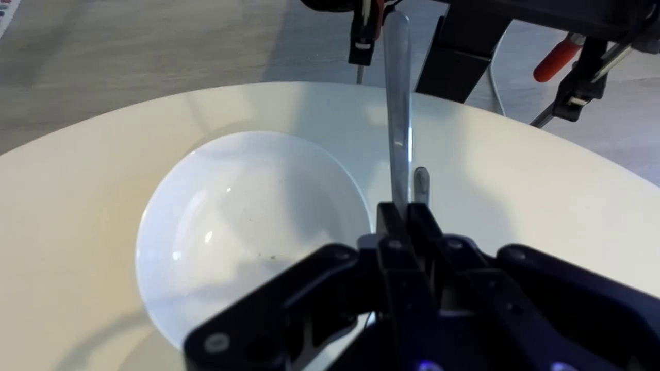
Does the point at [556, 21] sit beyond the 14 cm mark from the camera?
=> yes
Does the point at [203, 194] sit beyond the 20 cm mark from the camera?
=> yes
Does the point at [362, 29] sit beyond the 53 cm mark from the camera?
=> no
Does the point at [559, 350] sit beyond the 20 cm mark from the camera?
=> no
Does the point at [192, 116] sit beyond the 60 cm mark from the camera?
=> no
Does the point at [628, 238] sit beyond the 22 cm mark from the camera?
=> yes
